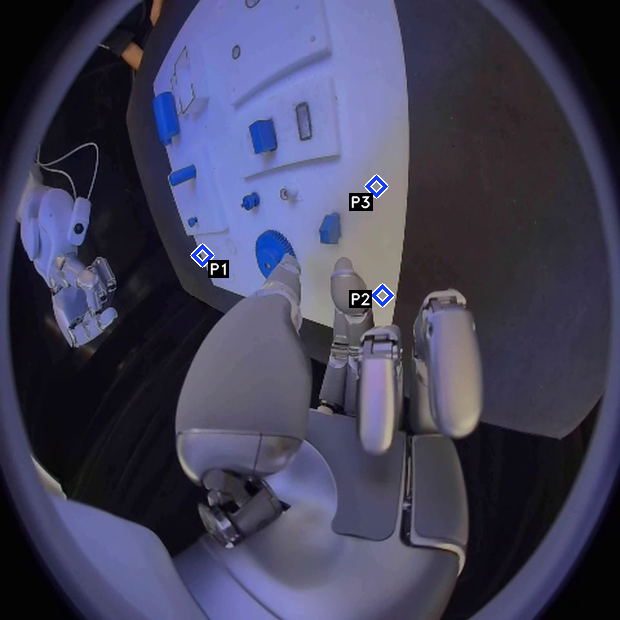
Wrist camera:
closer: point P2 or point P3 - point P3
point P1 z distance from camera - 32.3 centimetres
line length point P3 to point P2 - 8.6 centimetres
